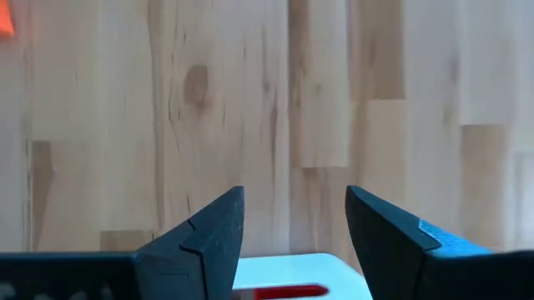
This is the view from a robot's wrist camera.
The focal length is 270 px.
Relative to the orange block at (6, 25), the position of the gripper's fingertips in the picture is lower.
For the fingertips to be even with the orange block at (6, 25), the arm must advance 9.8 centimeters.
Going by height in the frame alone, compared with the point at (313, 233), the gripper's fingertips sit higher.
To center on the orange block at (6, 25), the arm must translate left.
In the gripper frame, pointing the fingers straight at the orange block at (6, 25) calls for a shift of 18.4 centimeters to the left and 7.1 centimeters up.
